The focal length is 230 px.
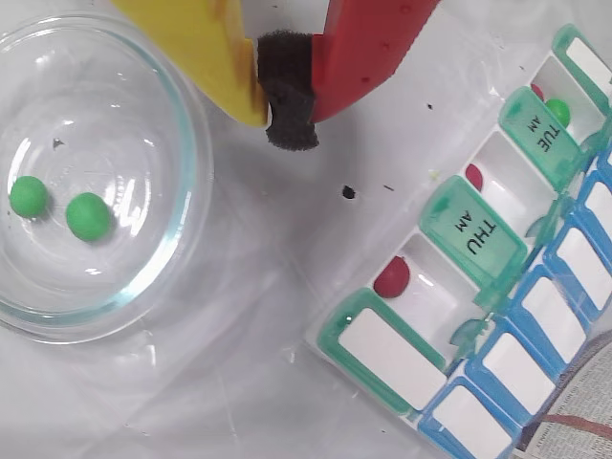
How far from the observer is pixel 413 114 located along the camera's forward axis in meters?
0.19

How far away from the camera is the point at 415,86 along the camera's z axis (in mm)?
192

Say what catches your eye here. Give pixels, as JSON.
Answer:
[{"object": "dish", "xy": [187, 173]}]

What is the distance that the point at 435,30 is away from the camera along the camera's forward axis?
196 mm
